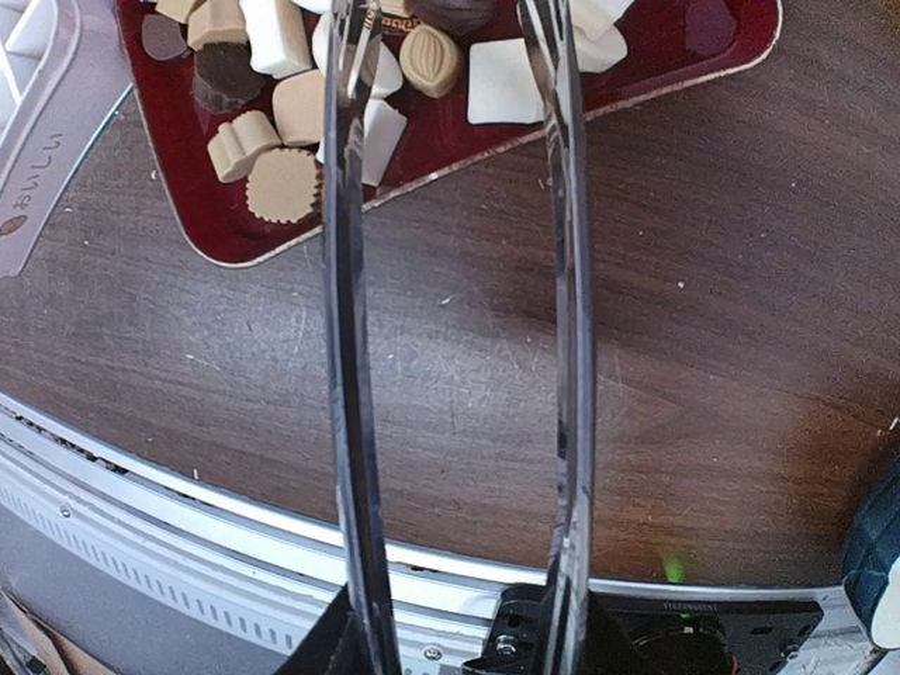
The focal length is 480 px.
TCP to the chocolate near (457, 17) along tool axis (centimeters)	10
